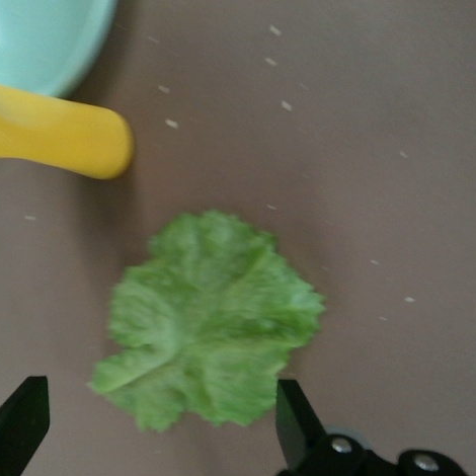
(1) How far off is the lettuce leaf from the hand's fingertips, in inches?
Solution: ~2.8 inches.
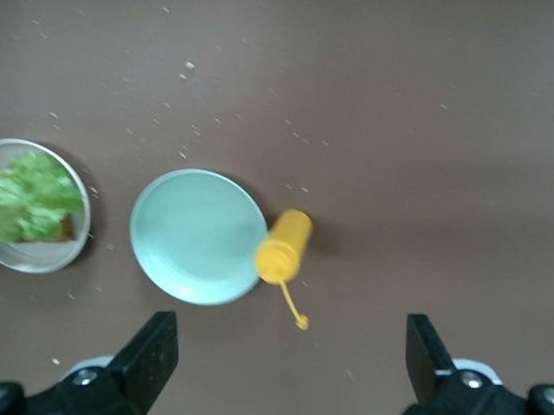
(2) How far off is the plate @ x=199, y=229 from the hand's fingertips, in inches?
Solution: ~17.2 inches.
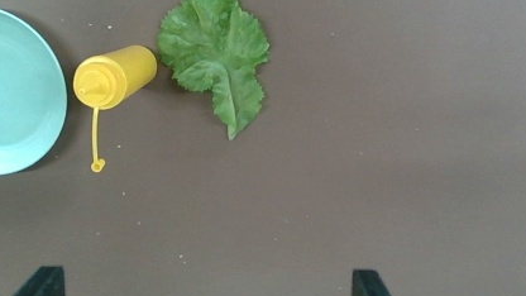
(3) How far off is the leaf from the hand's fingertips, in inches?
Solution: ~16.1 inches.
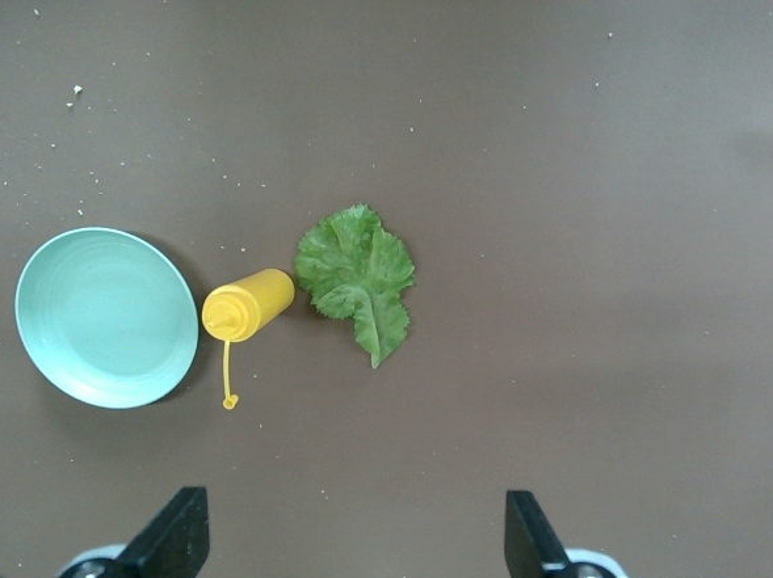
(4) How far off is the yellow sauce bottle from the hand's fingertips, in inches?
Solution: ~10.7 inches.
